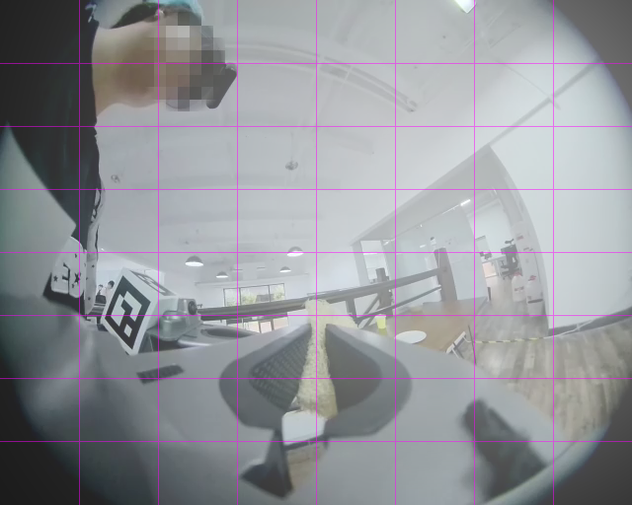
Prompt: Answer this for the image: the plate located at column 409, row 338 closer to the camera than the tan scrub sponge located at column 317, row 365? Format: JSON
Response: {"value": false}

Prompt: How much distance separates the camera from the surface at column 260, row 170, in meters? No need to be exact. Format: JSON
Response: {"value_m": 3.0}

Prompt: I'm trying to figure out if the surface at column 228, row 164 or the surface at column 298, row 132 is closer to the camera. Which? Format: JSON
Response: {"value": "surface at column 298, row 132"}

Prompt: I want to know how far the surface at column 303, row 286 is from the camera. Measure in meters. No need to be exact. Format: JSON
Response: {"value_m": 6.6}

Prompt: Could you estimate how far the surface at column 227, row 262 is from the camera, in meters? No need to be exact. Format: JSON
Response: {"value_m": 6.1}

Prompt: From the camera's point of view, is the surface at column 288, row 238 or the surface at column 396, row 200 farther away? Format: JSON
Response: {"value": "surface at column 288, row 238"}

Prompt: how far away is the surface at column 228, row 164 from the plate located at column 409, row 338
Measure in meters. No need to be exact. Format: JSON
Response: {"value_m": 3.8}

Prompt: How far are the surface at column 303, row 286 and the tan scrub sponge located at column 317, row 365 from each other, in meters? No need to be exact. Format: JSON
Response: {"value_m": 6.7}

